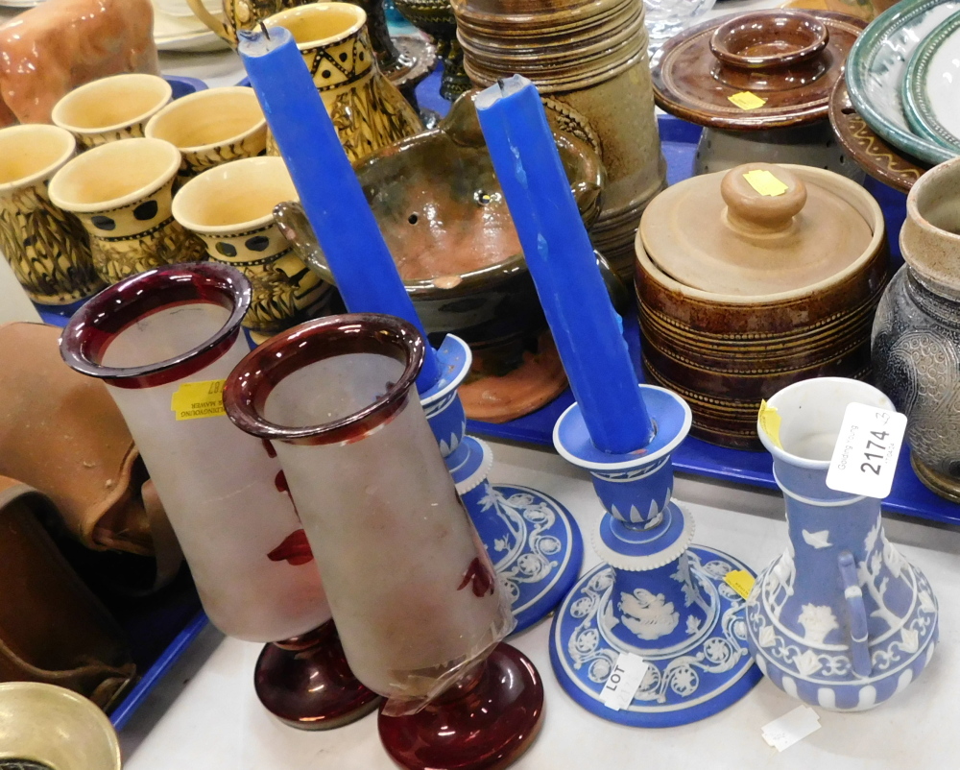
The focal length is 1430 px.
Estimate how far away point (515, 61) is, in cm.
82.3
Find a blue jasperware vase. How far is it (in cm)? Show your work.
Pixel: (833, 570)
Edges: (807, 380), (853, 709)
Size in the image = √((853 − 807)² + (709 − 380)²) = 332 px
Actual size ≈ 14.4 cm
Depth = focal length × actual size ÷ size in the image = 1430 × 14.4 ÷ 332 = 62.0 cm
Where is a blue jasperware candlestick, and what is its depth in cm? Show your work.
Pixel: (620, 465)
Edges: (515, 76), (687, 719)
Size in the image = √((687 − 515)² + (719 − 76)²) = 666 px
Actual size ≈ 29.8 cm
Depth = focal length × actual size ÷ size in the image = 1430 × 29.8 ÷ 666 = 64.0 cm
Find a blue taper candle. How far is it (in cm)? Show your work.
Pixel: (564, 265)
Edges: (501, 81), (628, 449)
Size in the image = √((628 − 501)² + (449 − 81)²) = 389 px
Actual size ≈ 15.5 cm
Depth = focal length × actual size ÷ size in the image = 1430 × 15.5 ÷ 389 = 57.0 cm
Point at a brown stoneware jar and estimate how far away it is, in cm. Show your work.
Pixel: (756, 288)
Edges: (680, 394), (841, 177)
Size in the image = √((841 − 680)² + (394 − 177)²) = 270 px
Actual size ≈ 14.0 cm
Depth = focal length × actual size ÷ size in the image = 1430 × 14.0 ÷ 270 = 74.1 cm
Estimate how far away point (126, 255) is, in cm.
92.4
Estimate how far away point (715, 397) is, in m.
0.767
